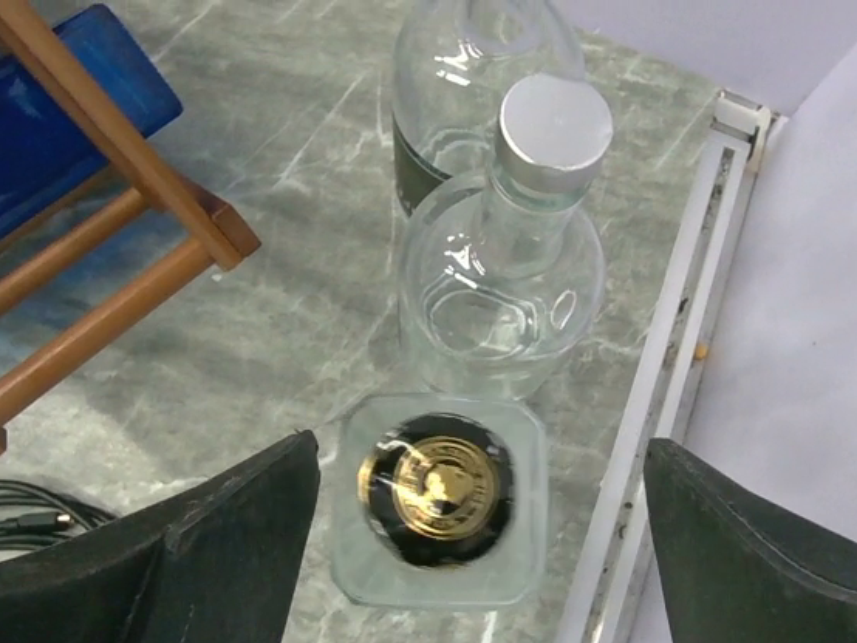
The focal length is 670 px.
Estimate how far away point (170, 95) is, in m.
0.351
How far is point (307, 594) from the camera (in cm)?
37.4
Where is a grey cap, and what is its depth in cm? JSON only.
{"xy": [553, 122], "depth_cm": 18.8}
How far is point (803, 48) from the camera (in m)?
0.439
